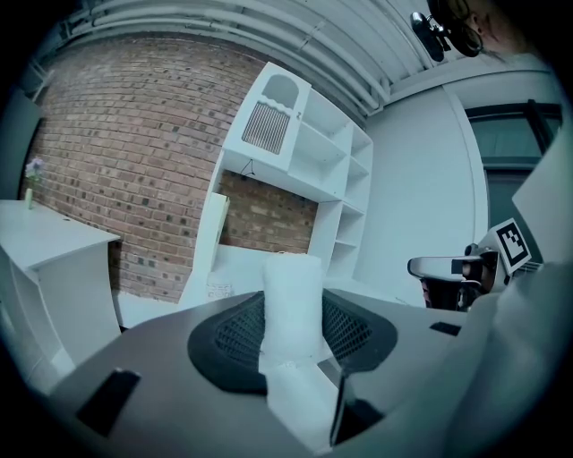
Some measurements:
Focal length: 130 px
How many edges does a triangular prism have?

A triangular prism has nine edges.

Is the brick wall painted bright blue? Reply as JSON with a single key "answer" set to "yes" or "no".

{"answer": "no"}

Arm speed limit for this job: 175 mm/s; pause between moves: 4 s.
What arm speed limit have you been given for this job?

The arm speed limit is 175 mm/s.

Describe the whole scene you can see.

The view shows a room with a brick wall, a tall white shelving unit and a white table with flowers on the left. Two black mesh fingers sit on either side of a white object in the foreground, and another gripper-like device with a black-and-white square marker is on the right. Part of a person's face with glasses shows at the top right.

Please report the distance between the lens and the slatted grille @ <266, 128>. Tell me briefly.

The distance between the lens and the slatted grille @ <266, 128> is 0.523 metres.

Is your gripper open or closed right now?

Your gripper is partly open, with its black fingers apart on either side of a white object.

